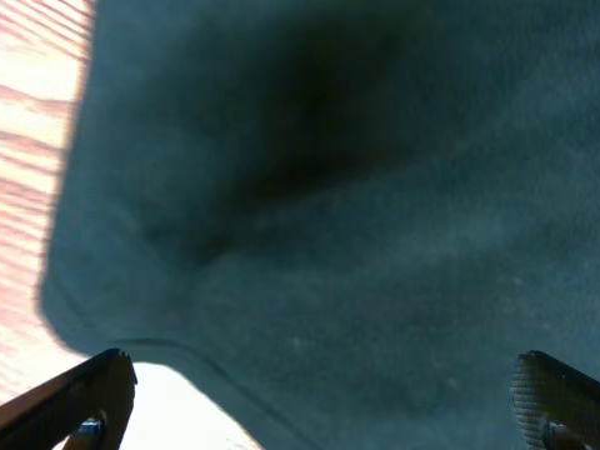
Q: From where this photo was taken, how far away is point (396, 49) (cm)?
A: 12.0 cm
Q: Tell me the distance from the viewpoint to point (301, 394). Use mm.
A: 172 mm
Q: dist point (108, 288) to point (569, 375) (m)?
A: 0.159 m
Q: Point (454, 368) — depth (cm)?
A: 15.6 cm
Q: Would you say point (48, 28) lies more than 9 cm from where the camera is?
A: yes
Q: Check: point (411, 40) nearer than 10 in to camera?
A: yes
